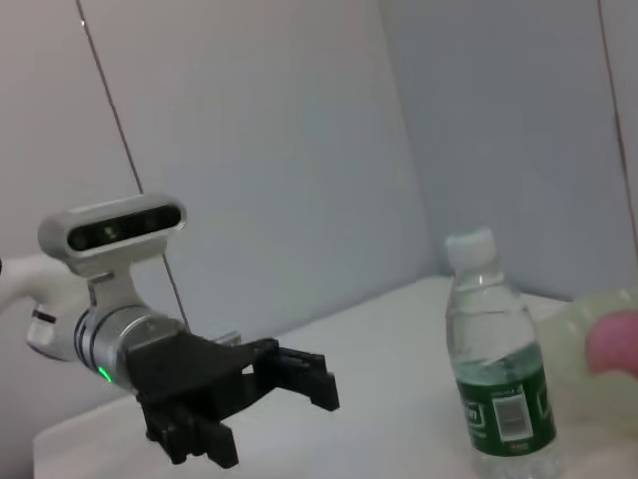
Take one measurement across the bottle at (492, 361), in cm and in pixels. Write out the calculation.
Actual span ≈ 5.8 cm
Opposite edges: (453, 369), (541, 351)
Span in the image = √((541 − 453)² + (369 − 351)²) = 90 px
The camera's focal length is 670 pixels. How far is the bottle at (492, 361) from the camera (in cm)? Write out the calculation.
Distance = focal length × actual span / span in the image = 670 × 5.8 / 90 = 43.2 cm
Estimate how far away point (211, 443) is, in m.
0.371
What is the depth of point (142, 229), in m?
0.464
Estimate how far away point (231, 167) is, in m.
0.886
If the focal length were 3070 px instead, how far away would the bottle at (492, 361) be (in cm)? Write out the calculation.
Distance = focal length × actual span / span in the image = 3070 × 5.8 / 90 = 197.8 cm
